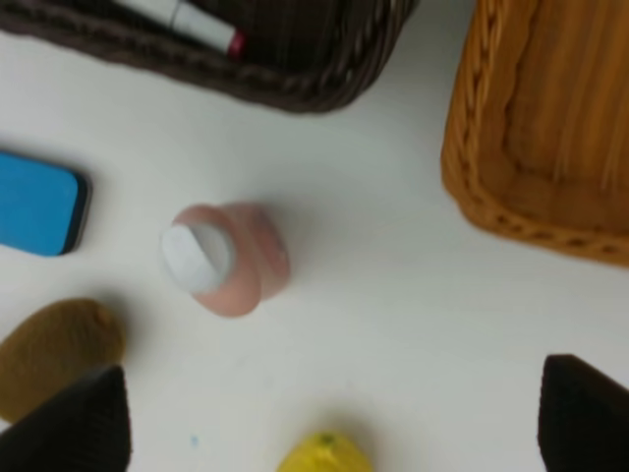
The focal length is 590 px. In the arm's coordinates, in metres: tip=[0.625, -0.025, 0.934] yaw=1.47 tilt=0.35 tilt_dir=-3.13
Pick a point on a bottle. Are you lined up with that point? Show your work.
Bottle: at (251, 274)
Going straight down, the gripper lands at: (339, 276)
Error right in the image ≈ -0.038 m
Error up in the image ≈ 0.009 m
Image right, in the arm's axes = (cos(yaw), sin(yaw)) = (cos(1.47), sin(1.47)) = (0.101, 0.995)
Image up, in the arm's axes = (-sin(yaw), cos(yaw)) = (-0.995, 0.101)
Move = error right · image right + error up · image up = -0.038 · (0.101, 0.995) + 0.009 · (-0.995, 0.101) = (-0.013, -0.037) m
Goal = tip + move = (0.625, -0.025) + (-0.013, -0.037) = (0.612, -0.062) m
Length of the move = √((-0.013)² + (-0.037)²) = 0.039 m
Lined up (within 0.02 m)? 0.039 ≥ 0.02, so no
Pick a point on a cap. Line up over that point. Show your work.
Cap: at (195, 254)
Going straight down, the gripper lands at: (339, 276)
Error right in the image ≈ -0.054 m
Error up in the image ≈ 0.021 m
Image right, in the arm's axes = (cos(yaw), sin(yaw)) = (cos(1.47), sin(1.47)) = (0.101, 0.995)
Image up, in the arm's axes = (-sin(yaw), cos(yaw)) = (-0.995, 0.101)
Move = error right · image right + error up · image up = -0.054 · (0.101, 0.995) + 0.021 · (-0.995, 0.101) = (-0.026, -0.052) m
Goal = tip + move = (0.625, -0.025) + (-0.026, -0.052) = (0.599, -0.077) m
Length of the move = √((-0.026)² + (-0.052)²) = 0.058 m
Lined up before moving (within 0.02 m)? 0.058 ≥ 0.02, so no
